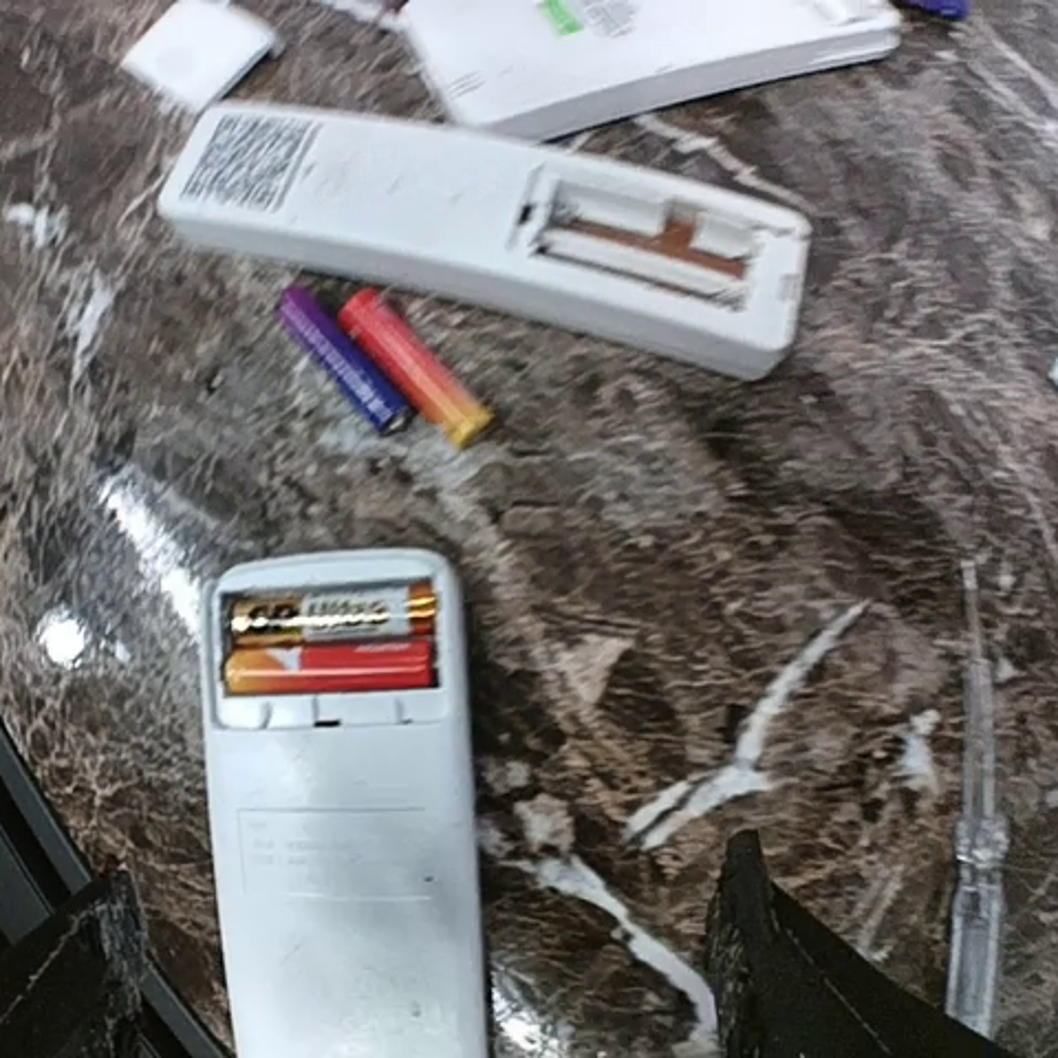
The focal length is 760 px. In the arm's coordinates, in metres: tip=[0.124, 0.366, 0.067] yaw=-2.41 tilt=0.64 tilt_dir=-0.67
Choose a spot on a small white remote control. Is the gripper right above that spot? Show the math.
Small white remote control: at (344, 849)
Going straight down, the gripper lands at: (452, 847)
Offset right in the picture ≈ -0.021 m
Offset up in the picture ≈ -0.001 m
Picture right, in the arm's axes = (cos(yaw), sin(yaw)) = (cos(-2.41), sin(-2.41)) = (-0.744, -0.668)
Picture up, in the arm's axes = (-sin(yaw), cos(yaw)) = (0.668, -0.744)
Move = offset right × picture right + offset up × picture up = -0.021 × (-0.744, -0.668) + (-0.001) × (0.668, -0.744) = (0.015, 0.015) m
Target = tip + move = (0.124, 0.366) + (0.015, 0.015) = (0.139, 0.381) m
Length of the move = √(0.015² + 0.015²) = 0.021 m
Lined up (within 0.02 m)? 0.021 ≥ 0.02, so no
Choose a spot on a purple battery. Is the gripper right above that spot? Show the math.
Purple battery: at (340, 358)
Going straight down, the gripper lands at: (452, 847)
Offset right in the picture ≈ -0.025 m
Offset up in the picture ≈ 0.101 m
Picture right, in the arm's axes = (cos(yaw), sin(yaw)) = (cos(-2.41), sin(-2.41)) = (-0.744, -0.668)
Picture up, in the arm's axes = (-sin(yaw), cos(yaw)) = (0.668, -0.744)
Move = offset right × picture right + offset up × picture up = -0.025 × (-0.744, -0.668) + 0.101 × (0.668, -0.744) = (0.086, -0.058) m
Target = tip + move = (0.124, 0.366) + (0.086, -0.058) = (0.210, 0.308) m
Length of the move = √(0.086² + (-0.058)²) = 0.104 m
Lined up (within 0.02 m)? 0.104 ≥ 0.02, so no
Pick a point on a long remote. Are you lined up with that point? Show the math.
Long remote: at (488, 208)
Going straight down, the gripper lands at: (452, 847)
Offset right in the picture ≈ 0.010 m
Offset up in the picture ≈ 0.129 m
Picture right, in the arm's axes = (cos(yaw), sin(yaw)) = (cos(-2.41), sin(-2.41)) = (-0.744, -0.668)
Picture up, in the arm's axes = (-sin(yaw), cos(yaw)) = (0.668, -0.744)
Move = offset right × picture right + offset up × picture up = 0.010 × (-0.744, -0.668) + 0.129 × (0.668, -0.744) = (0.079, -0.103) m
Target = tip + move = (0.124, 0.366) + (0.079, -0.103) = (0.203, 0.263) m
Length of the move = √(0.079² + (-0.103)²) = 0.130 m
Lined up (within 0.02 m)? 0.130 ≥ 0.02, so no
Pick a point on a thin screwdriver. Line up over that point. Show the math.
Thin screwdriver: at (973, 794)
Going straight down, the gripper lands at: (452, 847)
Offset right in the picture ≈ 0.118 m
Offset up in the picture ≈ -0.001 m
Picture right, in the arm's axes = (cos(yaw), sin(yaw)) = (cos(-2.41), sin(-2.41)) = (-0.744, -0.668)
Picture up, in the arm's axes = (-sin(yaw), cos(yaw)) = (0.668, -0.744)
Move = offset right × picture right + offset up × picture up = 0.118 × (-0.744, -0.668) + (-0.001) × (0.668, -0.744) = (-0.088, -0.078) m
Target = tip + move = (0.124, 0.366) + (-0.088, -0.078) = (0.036, 0.288) m
Length of the move = √((-0.088)² + (-0.078)²) = 0.118 m
Lined up before the move (within 0.02 m)? 0.118 ≥ 0.02, so no
